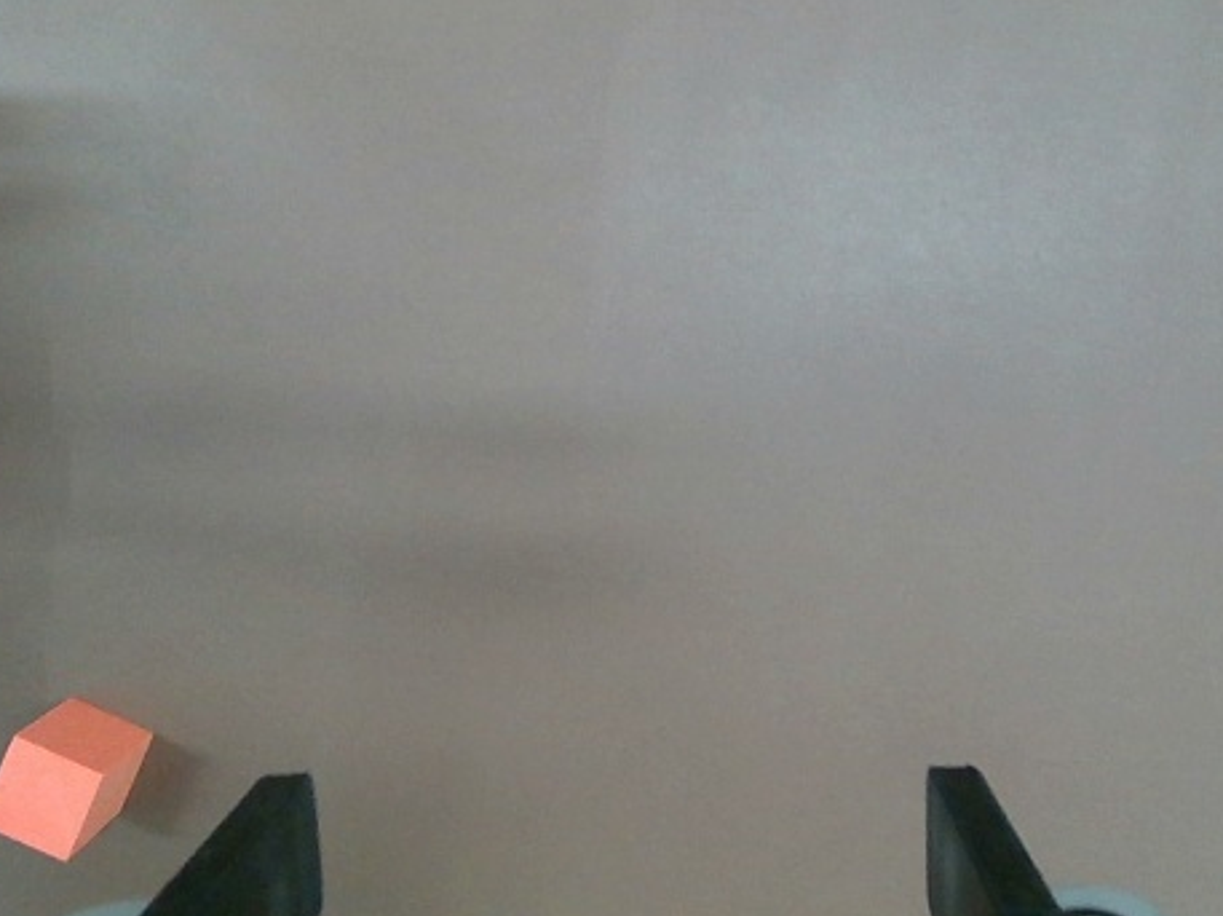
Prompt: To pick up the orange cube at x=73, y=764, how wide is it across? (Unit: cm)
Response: 7.6

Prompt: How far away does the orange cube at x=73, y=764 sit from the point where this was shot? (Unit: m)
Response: 0.631

